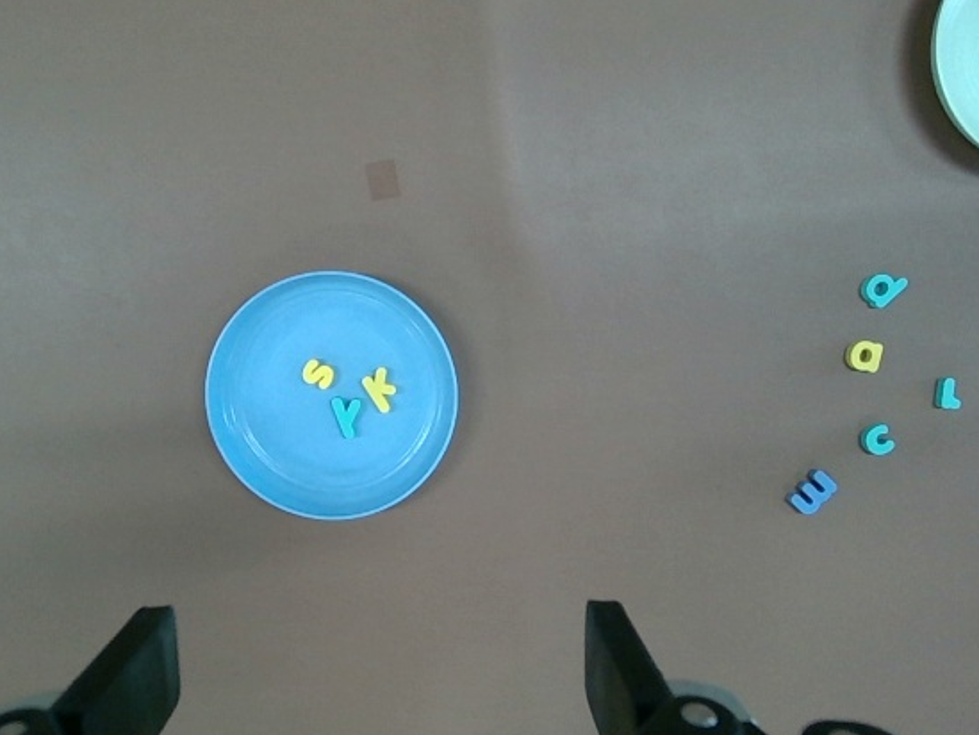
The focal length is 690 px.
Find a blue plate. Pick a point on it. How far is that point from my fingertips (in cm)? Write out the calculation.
Where the fingertips would meet: pixel (384, 617), depth ≈ 16.4 cm
Blue plate: pixel (282, 437), depth ≈ 56.1 cm
Ahead = object depth − fingertip depth = 56.1 − 16.4 = 39.7 cm
Right of the fingertips ≈ -10.8 cm
Down from the fingertips ≈ 0.5 cm
Total distance = √(ahead² + right² + down²) = √(39.7² + (-10.8)² + 0.5²) = 41.1 cm
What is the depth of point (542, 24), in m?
0.537
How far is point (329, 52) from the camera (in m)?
0.537
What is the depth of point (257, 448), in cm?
55.9
